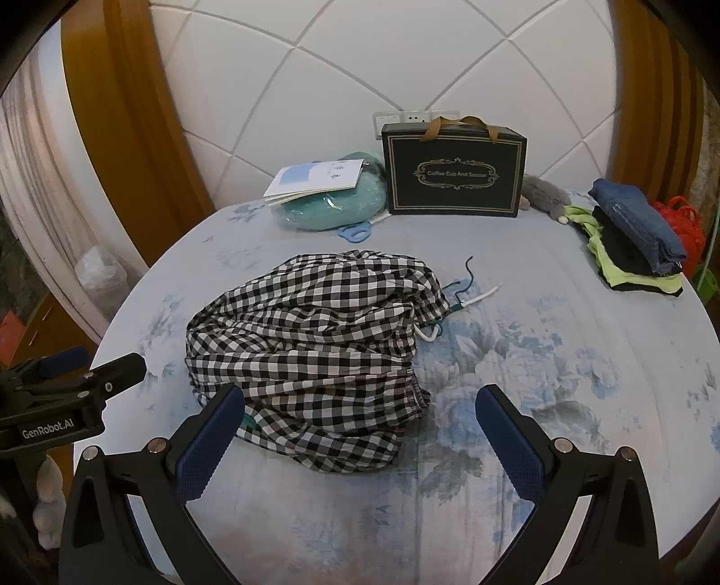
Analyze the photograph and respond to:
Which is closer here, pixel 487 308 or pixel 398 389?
pixel 398 389

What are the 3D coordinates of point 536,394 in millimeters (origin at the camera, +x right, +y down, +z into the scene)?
(212, 102, 270)

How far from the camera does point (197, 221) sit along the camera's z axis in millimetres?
827

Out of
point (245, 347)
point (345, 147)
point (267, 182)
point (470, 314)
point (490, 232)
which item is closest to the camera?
point (245, 347)

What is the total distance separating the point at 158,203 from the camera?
0.76m

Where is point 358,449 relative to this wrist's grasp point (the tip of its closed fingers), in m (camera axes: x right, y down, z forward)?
(0.001, 0.098, 0.112)

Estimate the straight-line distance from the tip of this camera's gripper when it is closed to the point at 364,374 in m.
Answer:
0.14

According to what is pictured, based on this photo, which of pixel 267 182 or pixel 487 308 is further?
pixel 267 182

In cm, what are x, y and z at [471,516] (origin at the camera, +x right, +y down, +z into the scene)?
(11.3, 20.5, 20.1)

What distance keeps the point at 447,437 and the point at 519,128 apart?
2.835ft

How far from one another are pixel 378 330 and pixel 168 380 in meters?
0.35

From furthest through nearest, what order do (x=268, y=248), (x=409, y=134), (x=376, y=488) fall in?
(x=268, y=248)
(x=409, y=134)
(x=376, y=488)

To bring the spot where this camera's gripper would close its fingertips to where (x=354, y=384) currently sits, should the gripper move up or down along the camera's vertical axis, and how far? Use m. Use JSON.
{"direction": "down", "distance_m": 0.038}

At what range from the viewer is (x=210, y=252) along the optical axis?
60.0 cm

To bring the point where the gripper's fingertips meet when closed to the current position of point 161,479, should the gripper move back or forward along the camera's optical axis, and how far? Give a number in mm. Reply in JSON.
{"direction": "back", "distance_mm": 78}

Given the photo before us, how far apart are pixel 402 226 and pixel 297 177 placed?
23.7 centimetres

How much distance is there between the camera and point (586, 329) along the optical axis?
1.008 ft

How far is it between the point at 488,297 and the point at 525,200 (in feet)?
1.09

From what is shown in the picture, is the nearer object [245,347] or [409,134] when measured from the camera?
[245,347]

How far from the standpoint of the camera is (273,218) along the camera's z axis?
646 millimetres

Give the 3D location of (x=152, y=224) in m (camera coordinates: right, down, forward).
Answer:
(-0.773, -0.319, 0.816)

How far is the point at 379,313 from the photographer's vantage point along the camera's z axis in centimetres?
29.7

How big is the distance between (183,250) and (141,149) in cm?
44.0

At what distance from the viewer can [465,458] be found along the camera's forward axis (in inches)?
9.64

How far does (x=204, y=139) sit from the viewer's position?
2.323 ft

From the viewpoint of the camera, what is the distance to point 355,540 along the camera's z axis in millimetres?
206

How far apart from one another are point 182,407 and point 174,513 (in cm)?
37.4
